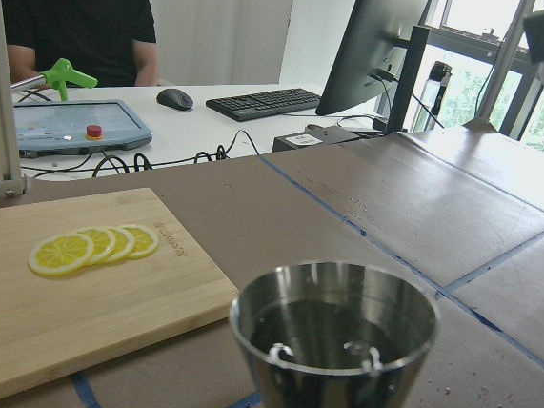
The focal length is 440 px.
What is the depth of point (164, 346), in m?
0.387
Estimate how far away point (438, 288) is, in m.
0.544
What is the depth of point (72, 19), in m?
1.419
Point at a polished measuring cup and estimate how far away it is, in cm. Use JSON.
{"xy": [333, 341], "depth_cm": 16.9}
